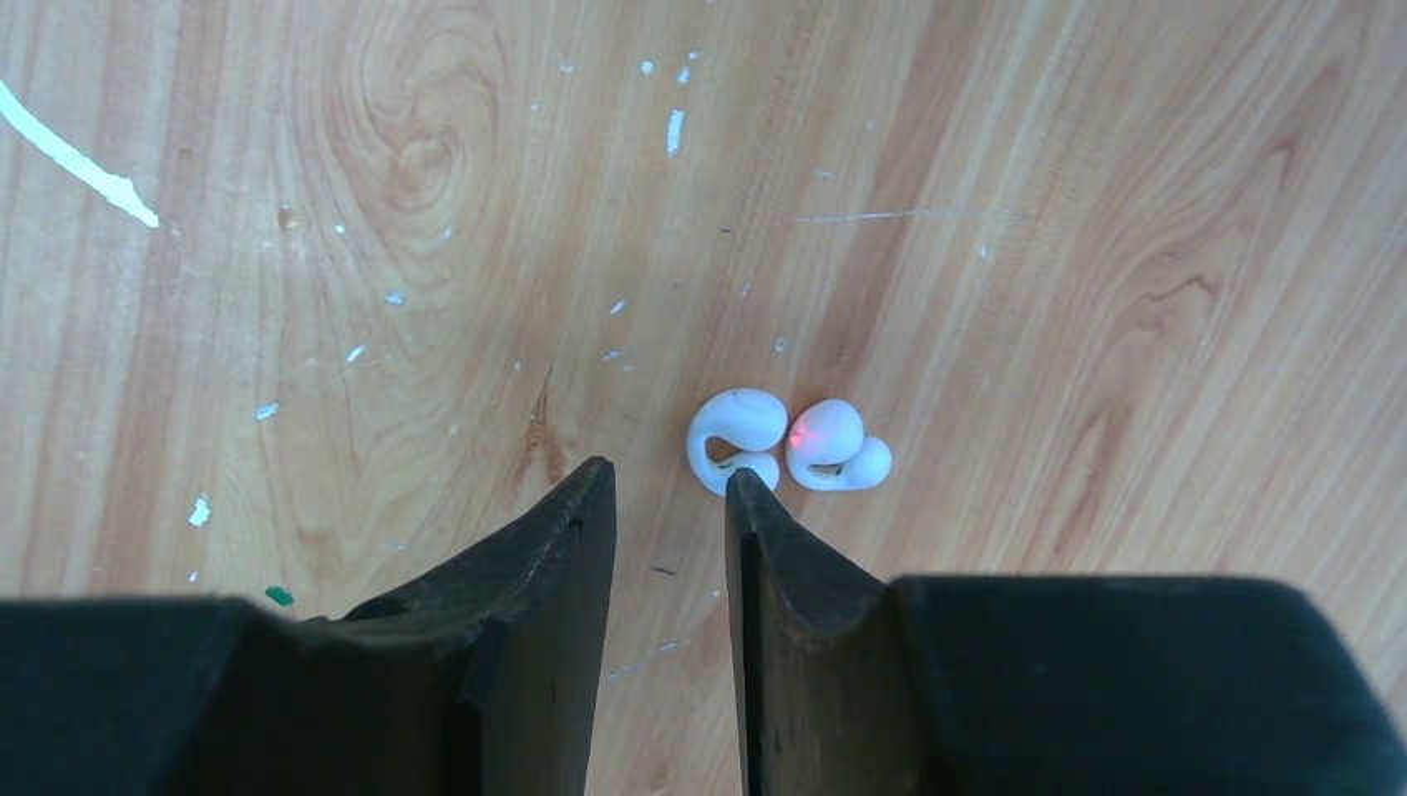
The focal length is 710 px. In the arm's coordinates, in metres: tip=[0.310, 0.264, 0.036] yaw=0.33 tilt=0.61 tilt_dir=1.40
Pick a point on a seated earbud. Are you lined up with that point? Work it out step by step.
Seated earbud: pixel (740, 415)
Going straight down, the gripper lands at: (642, 441)
Gap right in the picture ≈ 0.023 m
Gap up in the picture ≈ 0.006 m
Picture right, in the arm's axes = (cos(yaw), sin(yaw)) = (cos(0.33), sin(0.33)) = (0.946, 0.324)
Picture up, in the arm's axes = (-sin(yaw), cos(yaw)) = (-0.324, 0.946)
Move = gap right × picture right + gap up × picture up = 0.023 × (0.946, 0.324) + 0.006 × (-0.324, 0.946) = (0.020, 0.013) m
Target = tip + move = (0.310, 0.264) + (0.020, 0.013) = (0.330, 0.277) m
Length of the move = √(0.020² + 0.013²) = 0.024 m
Lined up (within 0.02 m)? 0.024 ≥ 0.02, so no
